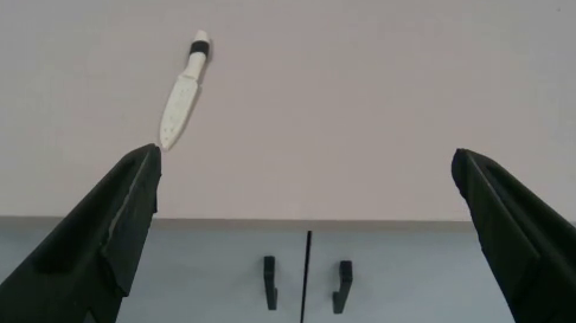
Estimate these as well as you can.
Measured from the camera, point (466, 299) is 18.4 in away.
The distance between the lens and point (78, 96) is 15.8 in.
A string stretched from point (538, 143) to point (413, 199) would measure 6.0 in.
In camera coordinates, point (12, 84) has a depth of 16.2 in.
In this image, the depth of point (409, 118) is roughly 15.7 in.
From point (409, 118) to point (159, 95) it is 10.3 in.
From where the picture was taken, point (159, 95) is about 16.1 in away.
